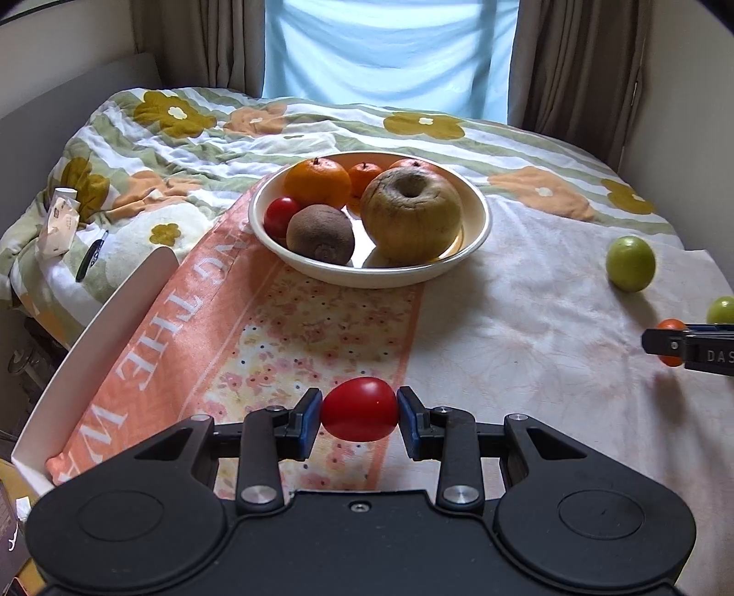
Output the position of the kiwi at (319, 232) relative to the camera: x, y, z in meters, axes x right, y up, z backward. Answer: (-0.026, 0.057, -0.220)
